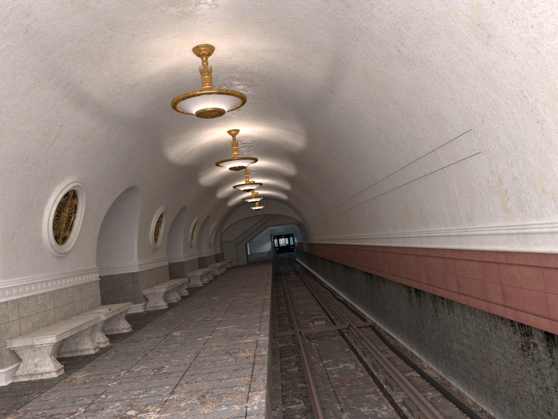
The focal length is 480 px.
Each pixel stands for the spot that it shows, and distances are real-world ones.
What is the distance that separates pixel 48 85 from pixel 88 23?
0.95 metres

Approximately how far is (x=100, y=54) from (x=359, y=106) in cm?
355

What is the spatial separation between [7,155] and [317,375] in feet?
18.9

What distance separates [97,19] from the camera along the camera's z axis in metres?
5.04

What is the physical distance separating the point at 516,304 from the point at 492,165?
133 centimetres

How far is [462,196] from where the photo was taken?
5.46 meters

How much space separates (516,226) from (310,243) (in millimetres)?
24846

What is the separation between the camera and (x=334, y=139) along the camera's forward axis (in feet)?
31.1

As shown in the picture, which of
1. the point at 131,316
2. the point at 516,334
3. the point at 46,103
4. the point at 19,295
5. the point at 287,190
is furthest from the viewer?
the point at 287,190

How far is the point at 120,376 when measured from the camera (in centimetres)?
552

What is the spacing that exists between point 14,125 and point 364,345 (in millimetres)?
7215

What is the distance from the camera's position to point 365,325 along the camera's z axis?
12001 millimetres

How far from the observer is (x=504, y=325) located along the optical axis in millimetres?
5110

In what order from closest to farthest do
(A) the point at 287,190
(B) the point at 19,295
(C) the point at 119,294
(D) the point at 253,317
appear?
(B) the point at 19,295
(D) the point at 253,317
(C) the point at 119,294
(A) the point at 287,190

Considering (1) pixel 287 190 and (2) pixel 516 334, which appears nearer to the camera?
(2) pixel 516 334

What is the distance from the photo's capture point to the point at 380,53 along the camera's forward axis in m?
5.26

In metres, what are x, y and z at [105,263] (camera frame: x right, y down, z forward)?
(-4.23, 1.31, 11.81)

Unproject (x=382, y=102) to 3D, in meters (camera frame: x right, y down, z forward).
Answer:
(1.35, -1.39, 6.30)

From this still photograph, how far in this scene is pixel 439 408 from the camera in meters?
6.13

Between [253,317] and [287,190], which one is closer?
[253,317]

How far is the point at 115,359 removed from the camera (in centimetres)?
645

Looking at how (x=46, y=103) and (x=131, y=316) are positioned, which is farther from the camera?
(x=131, y=316)

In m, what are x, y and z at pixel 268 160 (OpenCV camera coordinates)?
(-0.32, -1.58, 15.47)
